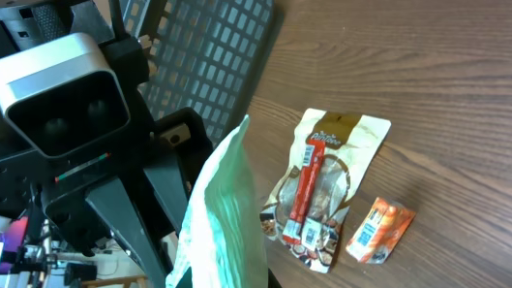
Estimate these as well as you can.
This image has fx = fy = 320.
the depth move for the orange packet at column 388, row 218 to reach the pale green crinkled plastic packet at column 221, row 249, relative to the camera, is closer
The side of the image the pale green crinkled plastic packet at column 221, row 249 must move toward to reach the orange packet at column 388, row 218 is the right.
